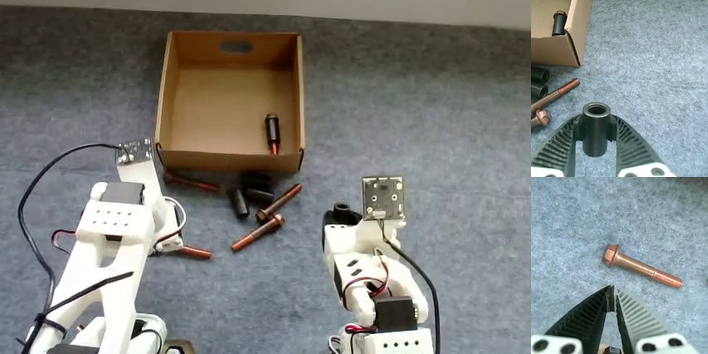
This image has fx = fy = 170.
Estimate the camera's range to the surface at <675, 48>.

23.5 centimetres

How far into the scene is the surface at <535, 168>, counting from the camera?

7.1 centimetres

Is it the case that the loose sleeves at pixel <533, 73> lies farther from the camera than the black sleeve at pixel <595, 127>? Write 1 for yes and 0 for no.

1

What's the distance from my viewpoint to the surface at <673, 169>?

17.3 centimetres

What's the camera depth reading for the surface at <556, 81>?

20.9 centimetres

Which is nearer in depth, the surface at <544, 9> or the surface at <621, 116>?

the surface at <621, 116>

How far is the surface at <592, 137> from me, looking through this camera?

11.3 centimetres

